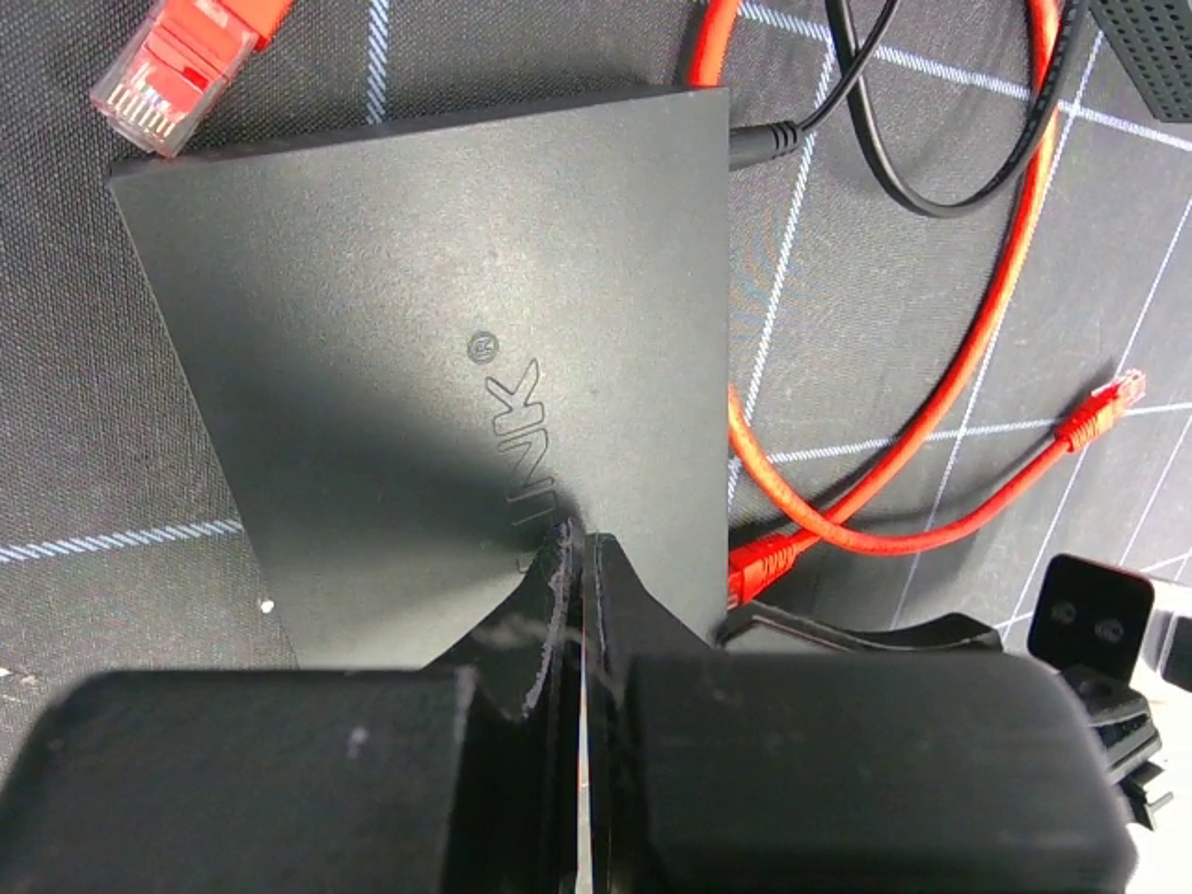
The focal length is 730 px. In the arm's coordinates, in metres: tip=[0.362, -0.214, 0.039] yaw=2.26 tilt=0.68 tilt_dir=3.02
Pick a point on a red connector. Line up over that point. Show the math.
Red connector: at (192, 45)
Spot straight below the gripper: (519, 484)
Gap right in the image ≈ -0.054 m
Gap up in the image ≈ 0.087 m
Image right, in the arm's axes = (cos(yaw), sin(yaw)) = (cos(2.26), sin(2.26)) = (-0.636, 0.772)
Image up, in the arm's axes = (-sin(yaw), cos(yaw)) = (-0.772, -0.636)
Move = gap right · image right + gap up · image up = -0.054 · (-0.636, 0.772) + 0.087 · (-0.772, -0.636) = (-0.033, -0.097) m
Target = tip + move = (0.362, -0.214) + (-0.033, -0.097) = (0.329, -0.311) m
Length of the move = √((-0.033)² + (-0.097)²) = 0.102 m
Already lined up (within 0.02 m)? 0.102 ≥ 0.02, so no
